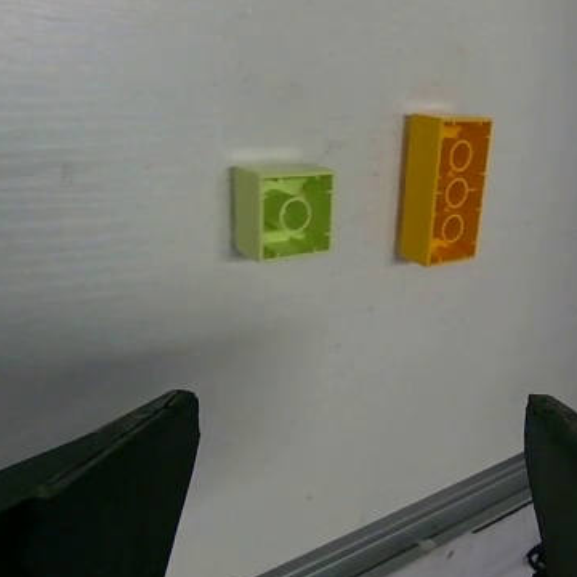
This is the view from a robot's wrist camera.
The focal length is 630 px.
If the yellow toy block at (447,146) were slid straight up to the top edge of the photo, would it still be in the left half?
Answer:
No
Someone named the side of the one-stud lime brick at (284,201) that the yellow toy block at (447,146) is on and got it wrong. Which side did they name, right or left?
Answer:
Left
